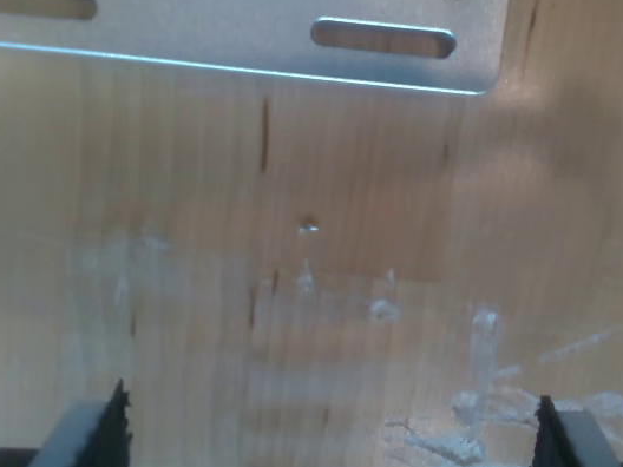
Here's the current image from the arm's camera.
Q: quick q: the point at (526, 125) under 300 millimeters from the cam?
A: yep
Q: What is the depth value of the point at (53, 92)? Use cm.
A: ~15.9 centimeters
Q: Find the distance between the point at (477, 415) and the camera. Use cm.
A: ~17.3 centimeters
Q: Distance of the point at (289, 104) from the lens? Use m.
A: ~0.159 meters
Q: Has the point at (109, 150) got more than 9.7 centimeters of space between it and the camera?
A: yep
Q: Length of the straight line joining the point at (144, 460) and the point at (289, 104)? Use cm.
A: ~9.1 centimeters
